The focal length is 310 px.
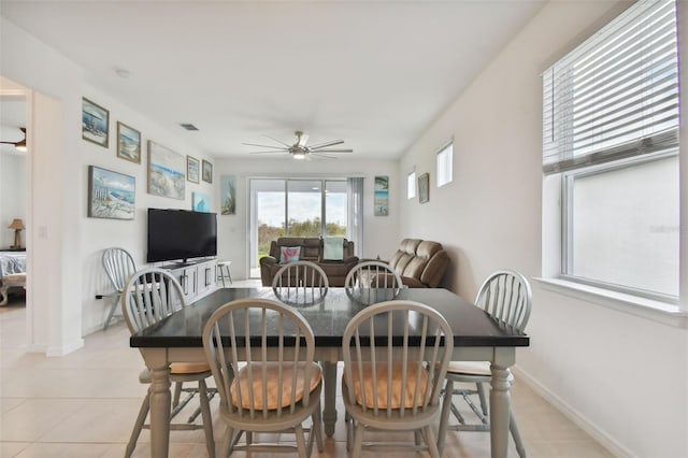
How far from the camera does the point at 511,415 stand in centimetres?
151

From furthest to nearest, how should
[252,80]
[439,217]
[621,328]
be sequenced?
[439,217]
[252,80]
[621,328]

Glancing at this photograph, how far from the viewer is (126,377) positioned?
2.45 metres

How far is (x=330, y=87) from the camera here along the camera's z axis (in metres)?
3.42

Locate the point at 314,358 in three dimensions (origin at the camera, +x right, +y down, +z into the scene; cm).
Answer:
(-12, 54, 129)

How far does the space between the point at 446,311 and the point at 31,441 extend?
2397 millimetres

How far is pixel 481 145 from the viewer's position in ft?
10.2

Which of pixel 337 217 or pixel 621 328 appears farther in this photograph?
pixel 337 217

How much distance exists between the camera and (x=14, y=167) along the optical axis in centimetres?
657

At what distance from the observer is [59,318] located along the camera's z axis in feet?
9.41

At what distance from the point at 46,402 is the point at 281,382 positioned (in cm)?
208

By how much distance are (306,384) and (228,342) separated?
1.17 ft

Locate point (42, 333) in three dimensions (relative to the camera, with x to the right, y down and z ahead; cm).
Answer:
(-285, 99, 291)

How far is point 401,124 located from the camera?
15.3 ft

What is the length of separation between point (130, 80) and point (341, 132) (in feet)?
9.43

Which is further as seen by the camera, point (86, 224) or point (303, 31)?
point (86, 224)

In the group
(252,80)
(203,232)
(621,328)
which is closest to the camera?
(621,328)

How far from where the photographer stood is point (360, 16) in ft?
7.36

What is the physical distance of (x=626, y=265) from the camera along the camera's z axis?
166cm

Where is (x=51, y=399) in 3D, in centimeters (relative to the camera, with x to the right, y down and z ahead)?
(-202, 117, 213)

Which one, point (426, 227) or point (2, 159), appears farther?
point (2, 159)

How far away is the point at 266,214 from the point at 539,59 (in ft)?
19.4

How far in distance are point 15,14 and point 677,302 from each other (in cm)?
445
